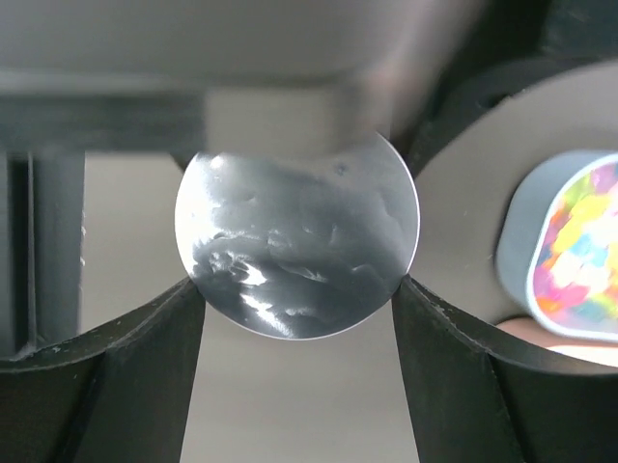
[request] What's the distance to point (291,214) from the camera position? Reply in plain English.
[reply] Point (291,214) lies at roughly 12.6 cm from the camera.
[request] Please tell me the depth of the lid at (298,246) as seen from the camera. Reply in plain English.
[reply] The estimated depth of the lid at (298,246) from the camera is 12.9 cm.
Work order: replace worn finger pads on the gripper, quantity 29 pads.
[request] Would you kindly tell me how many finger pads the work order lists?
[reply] The work order lists 29 pads.
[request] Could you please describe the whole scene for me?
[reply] Two dark gripper fingers reach in from the bottom of the view, on either side of a shiny, silvery item above a plain pale grey surface. A blurry grey shape covers much of the top of the view. On the right is a pale blue-grey item with a brightly multicoloured area, and a dark, straight-edged item stands on the left.
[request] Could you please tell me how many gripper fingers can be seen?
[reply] There are two gripper fingers in view.
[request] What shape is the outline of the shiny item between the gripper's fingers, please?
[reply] Rounded, roughly oval
